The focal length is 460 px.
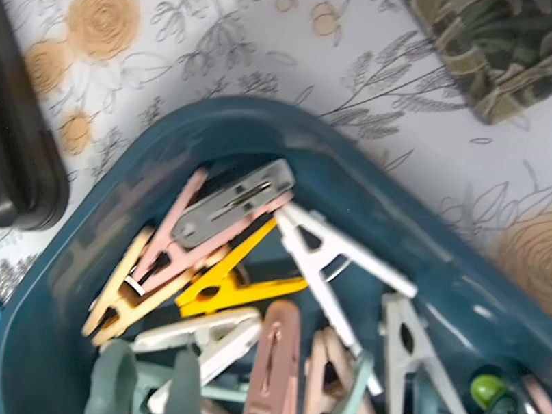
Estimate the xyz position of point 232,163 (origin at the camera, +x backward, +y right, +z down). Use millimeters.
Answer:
(-209, -21, -18)

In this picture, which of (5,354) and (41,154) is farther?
(41,154)

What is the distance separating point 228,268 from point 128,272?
4.8 cm

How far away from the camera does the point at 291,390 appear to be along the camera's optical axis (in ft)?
0.653

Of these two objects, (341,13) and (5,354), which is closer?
(5,354)

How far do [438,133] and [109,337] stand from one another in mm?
165

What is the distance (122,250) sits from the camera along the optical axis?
20.8 cm

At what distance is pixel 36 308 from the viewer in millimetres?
170

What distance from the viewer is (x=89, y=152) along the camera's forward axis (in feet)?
0.725

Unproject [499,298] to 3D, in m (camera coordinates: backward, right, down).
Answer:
(-0.183, 0.070, 0.028)

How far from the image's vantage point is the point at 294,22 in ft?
0.709

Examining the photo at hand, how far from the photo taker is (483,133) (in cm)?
21.3

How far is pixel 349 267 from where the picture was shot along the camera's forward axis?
0.211m

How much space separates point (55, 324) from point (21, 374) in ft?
0.080

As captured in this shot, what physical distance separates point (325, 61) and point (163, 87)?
74 millimetres

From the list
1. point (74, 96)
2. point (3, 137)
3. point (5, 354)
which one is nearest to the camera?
point (5, 354)

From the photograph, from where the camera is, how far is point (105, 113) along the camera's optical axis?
0.220 m
